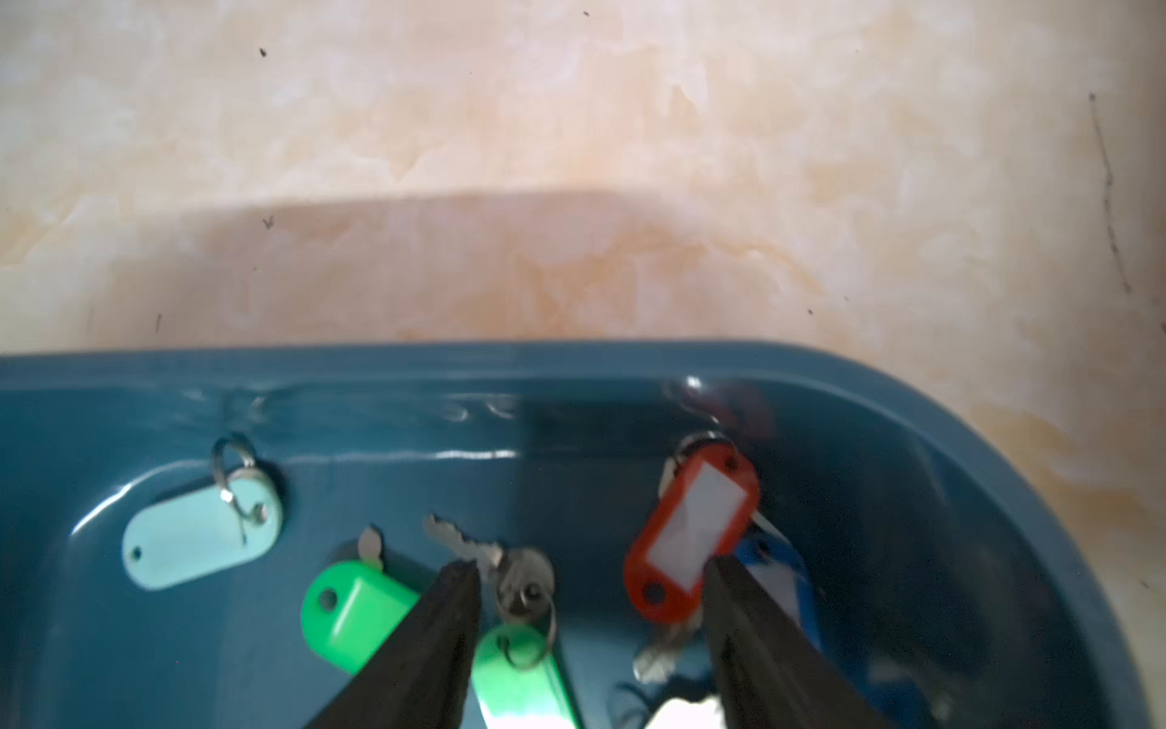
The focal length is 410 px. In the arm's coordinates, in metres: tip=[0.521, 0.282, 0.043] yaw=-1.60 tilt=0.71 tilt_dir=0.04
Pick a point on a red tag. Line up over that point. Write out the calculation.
Red tag: at (691, 536)
Where the gripper would land: (594, 569)
Gap right in the image ≈ 0.027 m
Gap up in the image ≈ 0.009 m
Image right, in the arm's axes = (cos(yaw), sin(yaw)) = (cos(-1.60), sin(-1.60)) = (-0.029, -1.000)
Image up, in the arm's axes = (-sin(yaw), cos(yaw)) = (1.000, -0.029)
Move = gap right × image right + gap up × image up = 0.027 × (-0.029, -1.000) + 0.009 × (1.000, -0.029) = (0.008, -0.027) m
New position = tip + move = (0.521, 0.282) + (0.008, -0.027) = (0.529, 0.255) m
Distance to move = √(0.008² + (-0.027)²) = 0.028 m
Lined up before the move (within 0.02 m)? 0.028 ≥ 0.02, so no
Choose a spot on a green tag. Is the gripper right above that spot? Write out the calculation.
Green tag: at (512, 676)
Where the gripper would land: (594, 569)
Gap right in the image ≈ -0.021 m
Gap up in the image ≈ -0.024 m
Image right, in the arm's axes = (cos(yaw), sin(yaw)) = (cos(-1.60), sin(-1.60)) = (-0.029, -1.000)
Image up, in the arm's axes = (-sin(yaw), cos(yaw)) = (1.000, -0.029)
Move = gap right × image right + gap up × image up = -0.021 × (-0.029, -1.000) + (-0.024) × (1.000, -0.029) = (-0.023, 0.022) m
New position = tip + move = (0.521, 0.282) + (-0.023, 0.022) = (0.498, 0.304) m
Distance to move = √((-0.023)² + 0.022²) = 0.032 m
Lined up (within 0.02 m)? 0.032 ≥ 0.02, so no
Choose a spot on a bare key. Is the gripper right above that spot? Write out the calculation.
Bare key: at (498, 554)
Where the gripper would land: (594, 569)
Gap right in the image ≈ -0.027 m
Gap up in the image ≈ 0.003 m
Image right, in the arm's axes = (cos(yaw), sin(yaw)) = (cos(-1.60), sin(-1.60)) = (-0.029, -1.000)
Image up, in the arm's axes = (-sin(yaw), cos(yaw)) = (1.000, -0.029)
Move = gap right × image right + gap up × image up = -0.027 × (-0.029, -1.000) + 0.003 × (1.000, -0.029) = (0.004, 0.027) m
New position = tip + move = (0.521, 0.282) + (0.004, 0.027) = (0.525, 0.309) m
Distance to move = √(0.004² + 0.027²) = 0.027 m
Lined up (within 0.02 m)? 0.027 ≥ 0.02, so no
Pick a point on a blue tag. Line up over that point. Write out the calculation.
Blue tag: at (776, 568)
Where the gripper would land: (594, 569)
Gap right in the image ≈ 0.049 m
Gap up in the image ≈ 0.002 m
Image right, in the arm's axes = (cos(yaw), sin(yaw)) = (cos(-1.60), sin(-1.60)) = (-0.029, -1.000)
Image up, in the arm's axes = (-sin(yaw), cos(yaw)) = (1.000, -0.029)
Move = gap right × image right + gap up × image up = 0.049 × (-0.029, -1.000) + 0.002 × (1.000, -0.029) = (0.001, -0.049) m
New position = tip + move = (0.521, 0.282) + (0.001, -0.049) = (0.522, 0.233) m
Distance to move = √(0.001² + (-0.049)²) = 0.049 m
Lined up before the move (within 0.02 m)? 0.049 ≥ 0.02, so no
